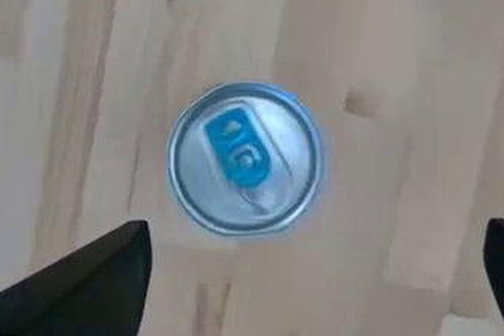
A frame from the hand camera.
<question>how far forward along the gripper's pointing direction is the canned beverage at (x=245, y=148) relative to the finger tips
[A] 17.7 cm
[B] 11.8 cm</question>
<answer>[A] 17.7 cm</answer>
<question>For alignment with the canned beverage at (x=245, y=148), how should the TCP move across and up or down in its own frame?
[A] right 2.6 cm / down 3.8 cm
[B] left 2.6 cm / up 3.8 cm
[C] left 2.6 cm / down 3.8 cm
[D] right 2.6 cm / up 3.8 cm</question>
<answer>[C] left 2.6 cm / down 3.8 cm</answer>
